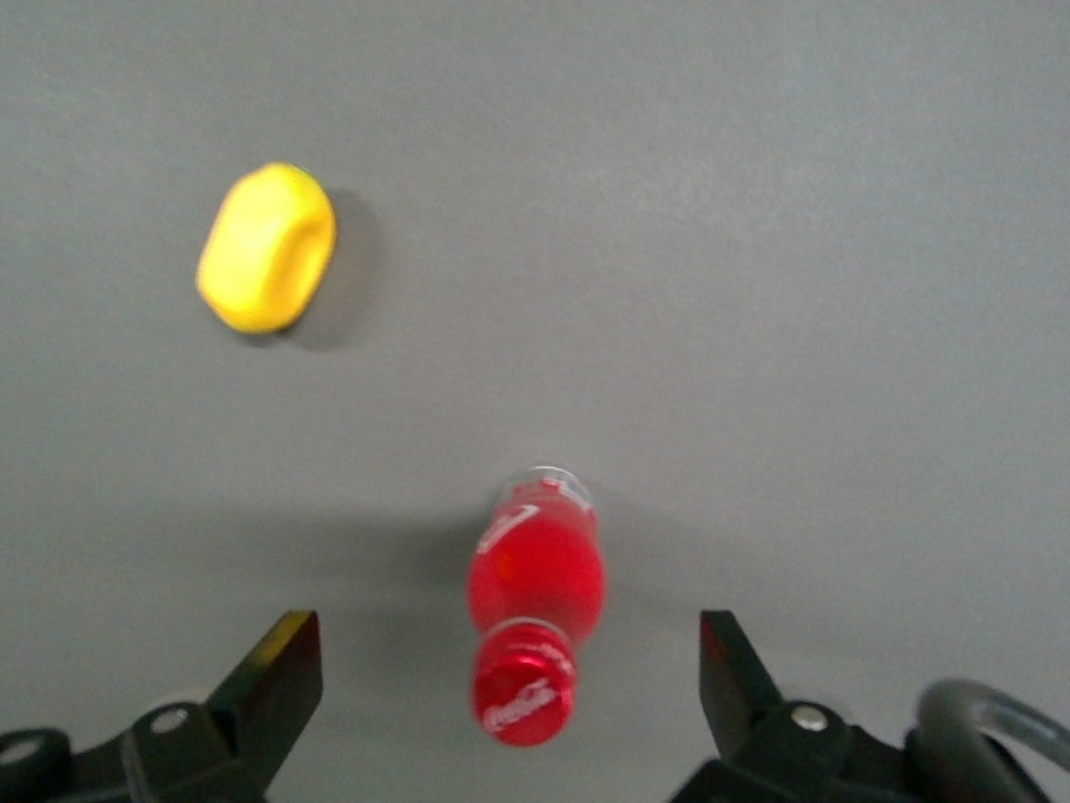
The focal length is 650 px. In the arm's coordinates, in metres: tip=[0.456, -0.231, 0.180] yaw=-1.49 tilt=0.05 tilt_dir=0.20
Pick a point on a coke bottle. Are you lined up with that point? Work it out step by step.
Coke bottle: pixel (535, 603)
Going straight down, the gripper lands at: (515, 551)
Gap right in the picture: about 0.007 m
Gap up in the picture: about -0.011 m
Picture right, in the arm's axes = (cos(yaw), sin(yaw)) = (cos(-1.49), sin(-1.49)) = (0.081, -0.997)
Picture up, in the arm's axes = (-sin(yaw), cos(yaw)) = (0.997, 0.081)
Move = gap right * picture right + gap up * picture up = 0.007 * (0.081, -0.997) + (-0.011) * (0.997, 0.081) = (-0.010, -0.008) m
New position = tip + move = (0.456, -0.231) + (-0.010, -0.008) = (0.446, -0.239) m
Distance to move = sqrt((-0.010)^2 + (-0.008)^2) = 0.013 m
Lined up (within 0.02 m)? 0.013 < 0.02, so yes
